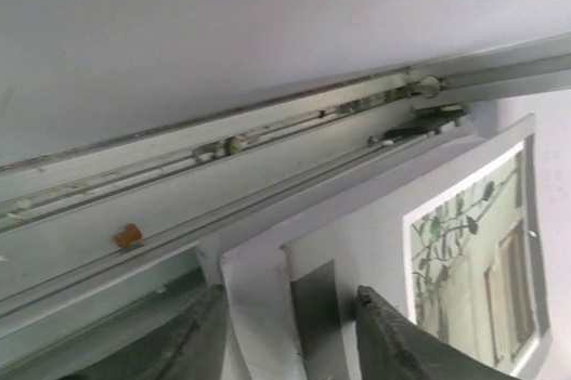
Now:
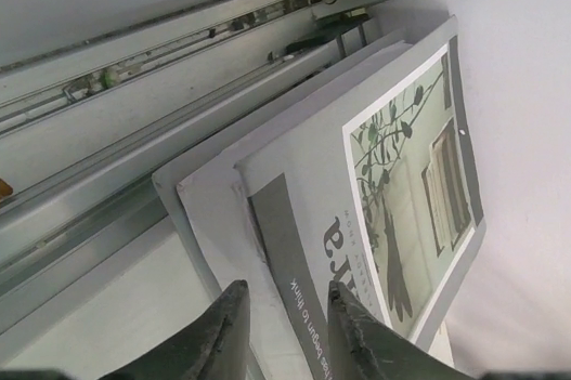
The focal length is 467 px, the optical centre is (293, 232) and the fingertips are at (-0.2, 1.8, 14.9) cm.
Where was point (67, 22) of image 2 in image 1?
[210, 96]
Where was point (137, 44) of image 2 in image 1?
[258, 119]
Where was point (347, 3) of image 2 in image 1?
[446, 99]
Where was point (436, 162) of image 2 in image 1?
[500, 263]
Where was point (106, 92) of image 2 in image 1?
[229, 158]
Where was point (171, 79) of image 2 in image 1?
[283, 152]
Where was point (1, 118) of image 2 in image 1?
[141, 171]
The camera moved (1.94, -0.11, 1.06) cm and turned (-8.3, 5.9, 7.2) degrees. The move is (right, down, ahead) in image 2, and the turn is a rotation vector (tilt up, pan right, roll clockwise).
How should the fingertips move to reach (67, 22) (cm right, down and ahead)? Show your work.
Match in image 1: (210, 96)
Lens distortion: small
With the camera's turn undone = (210, 96) rotated by (8.3, -5.9, -7.2) degrees = (131, 30)
Parallax in x = 131 - 67 = 64 px
Pixels from centre = 131 - 293 = -162 px
Depth = (focal length · move right - pixels from centre · move ahead) / parallax = (467 · 1.94 - (-162) · 1.06) / 64 = (905.98 - (-171.72)) / 64 = 1077.7 / 64 = 16.8 cm
Right of the camera ≈ -8.3 cm
Down from the camera ≈ -7.7 cm
Offset = (right, down, depth) - fingertips = (-8.3, -7.7, 16.8) - (-0.2, 1.8, 14.9) = (-8.1, -9.5, 1.9) cm
Would closing now pinch that exact spot? no
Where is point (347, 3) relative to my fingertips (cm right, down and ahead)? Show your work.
Match in image 1: (446, 99)
Lens distortion: small
With the camera's turn undone = (446, 99) rotated by (8.3, -5.9, -7.2) degrees = (379, 11)
Parallax in x = 379 - 347 = 32 px
Pixels from centre = 379 - 293 = 86 px
Depth = (focal length · move right - pixels from centre · move ahead) / parallax = (467 · 1.94 - 86 · 1.06) / 32 = (905.98 - 91.16) / 32 = 814.82 / 32 = 25.5 cm
Right of the camera = (x - centre x) · depth / focal length = (347 - 293) · 25.5 / 467 = 2.9 cm
Down from the camera = (y - centre y) · depth / focal length = (3 - 232) · 25.5 / 467 = -12.5 cm
Offset = (right, down, depth) - fingertips = (2.9, -12.5, 25.5) - (-0.2, 1.8, 14.9) = (3.1, -14.3, 10.6) cm
Would closing now pinch that exact spot? no
